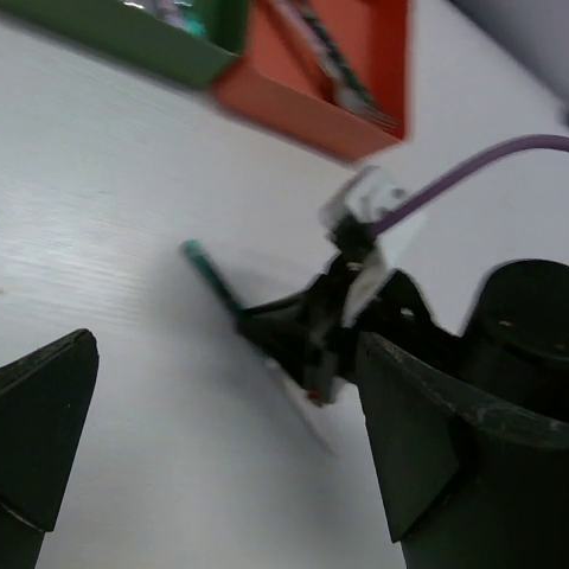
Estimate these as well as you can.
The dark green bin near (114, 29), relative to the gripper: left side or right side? Left
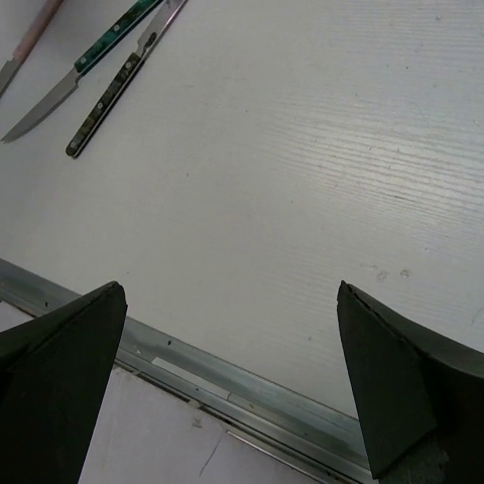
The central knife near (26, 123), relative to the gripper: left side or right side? Left
